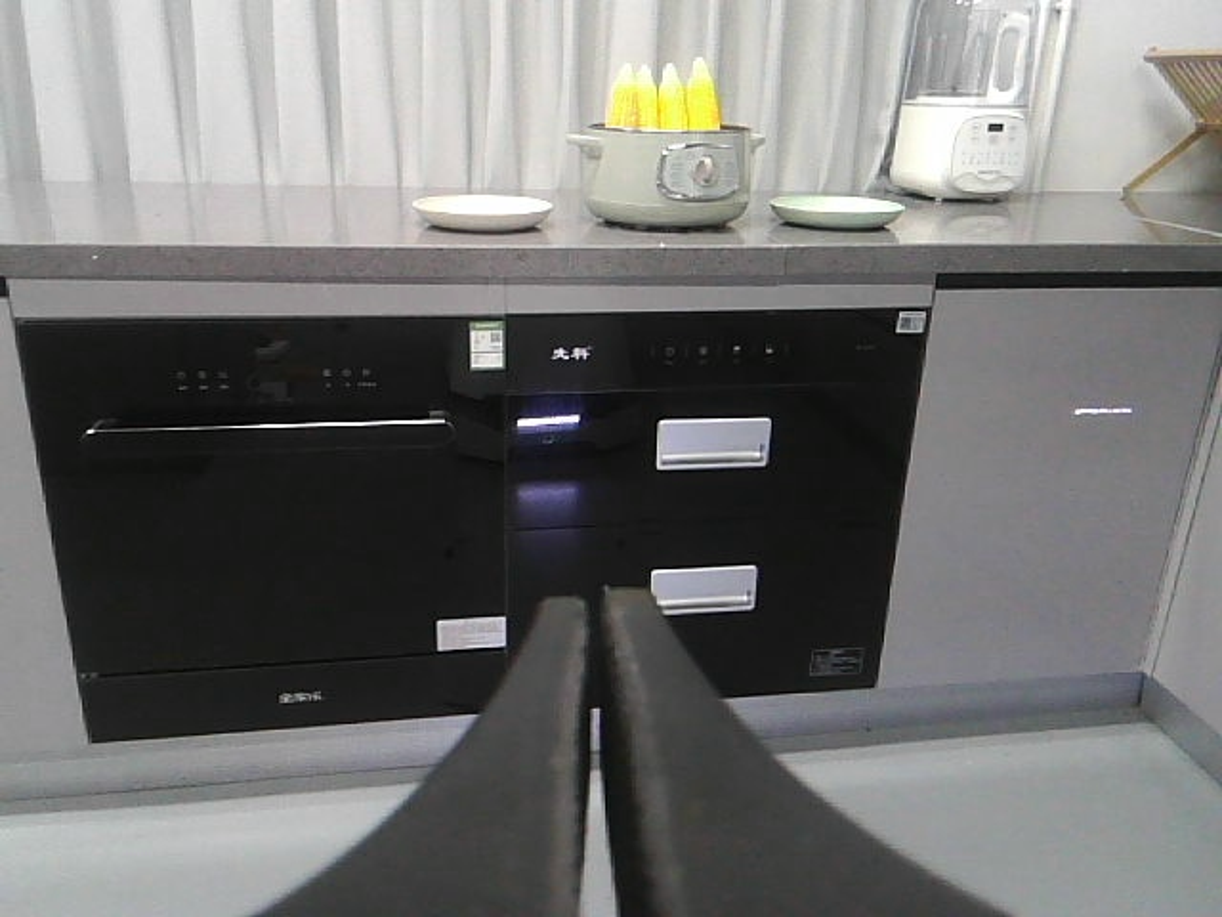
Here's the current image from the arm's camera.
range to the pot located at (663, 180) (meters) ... 1.28
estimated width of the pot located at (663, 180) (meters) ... 0.13
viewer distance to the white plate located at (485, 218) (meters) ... 1.26
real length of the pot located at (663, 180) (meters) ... 0.24
